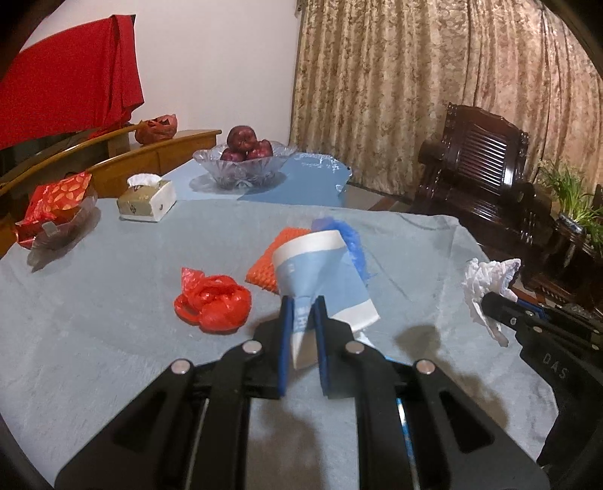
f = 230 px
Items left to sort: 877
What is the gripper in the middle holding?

It is holding a flat light blue and white item that looks like a flattened paper cup.

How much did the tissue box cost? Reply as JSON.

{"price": null, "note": "can't tell from the photo"}

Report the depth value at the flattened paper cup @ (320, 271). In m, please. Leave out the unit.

0.137

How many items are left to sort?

There are 877 items left to sort.

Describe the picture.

Robot grippers reach over a cloth-covered table with crumpled items, a tissue box and a bowl of red fruit, with curtains and a dark wooden chair behind.

